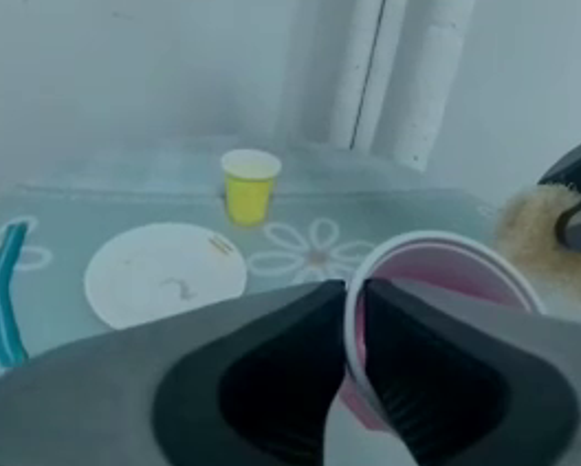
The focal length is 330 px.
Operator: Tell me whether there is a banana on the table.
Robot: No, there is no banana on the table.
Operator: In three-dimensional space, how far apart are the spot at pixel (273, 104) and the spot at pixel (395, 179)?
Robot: 50.9 cm
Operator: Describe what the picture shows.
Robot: A gripper holds the rim of a pink and white cup over a table with a flower-patterned cover, where a white plate and a yellow and white cup sit, with a teal object at the left and a fuzzy tan object at the right.
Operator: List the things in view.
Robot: Two cups, white plate, teal object, fuzzy tan object, flowered tablecloth, gripper
